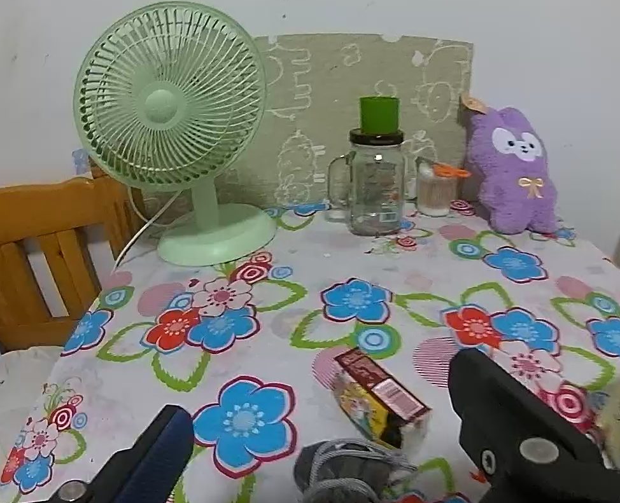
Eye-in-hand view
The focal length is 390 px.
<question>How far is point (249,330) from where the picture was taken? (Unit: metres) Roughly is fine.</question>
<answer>Approx. 0.36 metres.</answer>
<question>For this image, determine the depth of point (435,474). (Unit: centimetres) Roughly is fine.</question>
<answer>Approx. 21 centimetres.</answer>
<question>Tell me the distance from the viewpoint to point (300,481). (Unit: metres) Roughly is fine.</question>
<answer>Approx. 0.20 metres.</answer>
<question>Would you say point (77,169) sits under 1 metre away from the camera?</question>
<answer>Yes.</answer>
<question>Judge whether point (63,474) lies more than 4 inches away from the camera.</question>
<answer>Yes.</answer>
